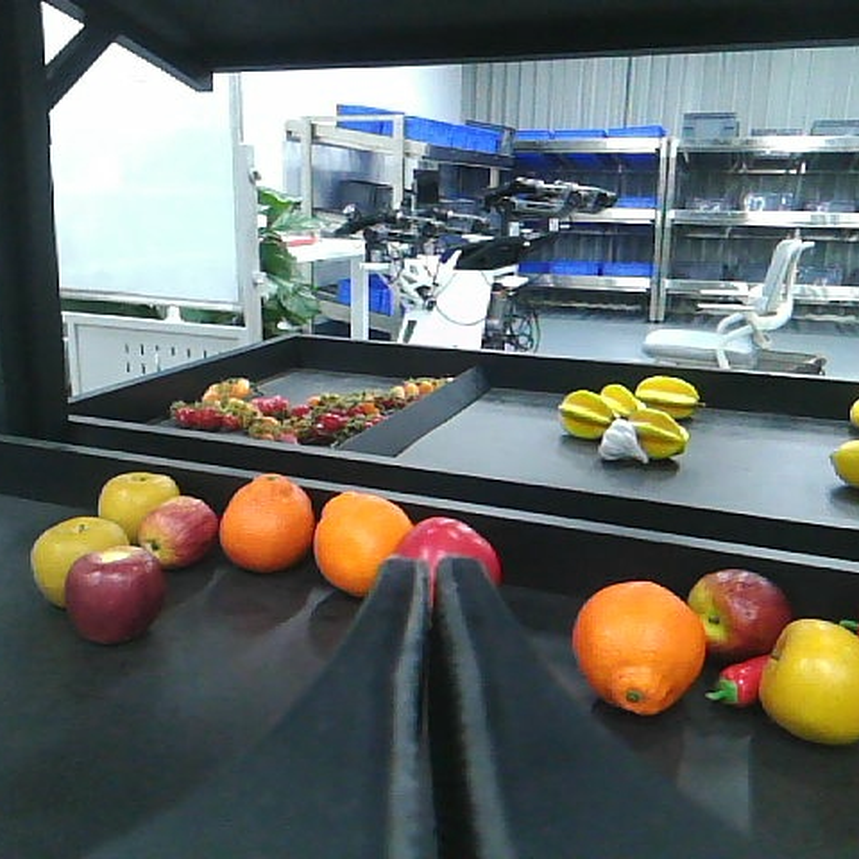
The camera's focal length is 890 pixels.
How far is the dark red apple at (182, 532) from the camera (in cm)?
87.7
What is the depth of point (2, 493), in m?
1.085
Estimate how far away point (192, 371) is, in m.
1.517
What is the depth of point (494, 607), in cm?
10.0
